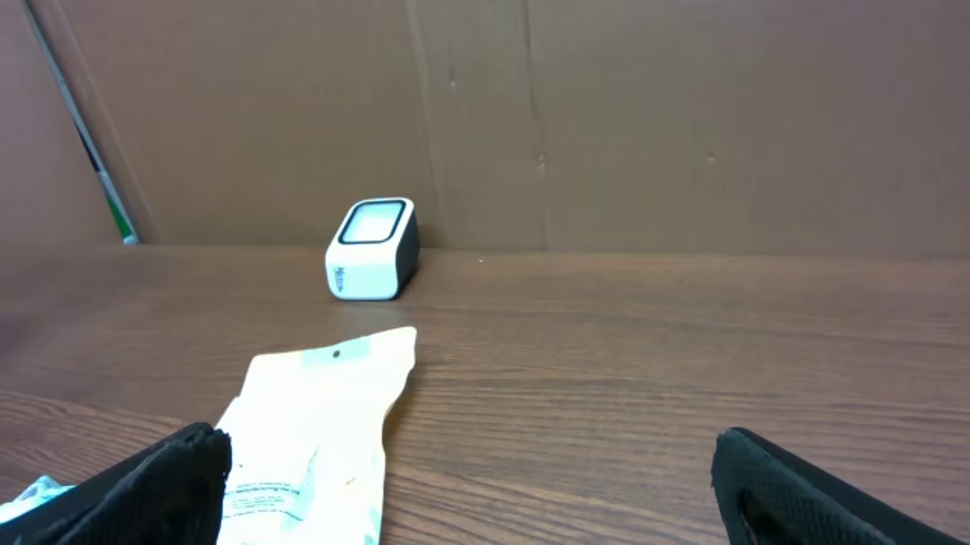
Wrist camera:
the scanner width across: 11 cm
the pouch depth from viewpoint: 34 cm
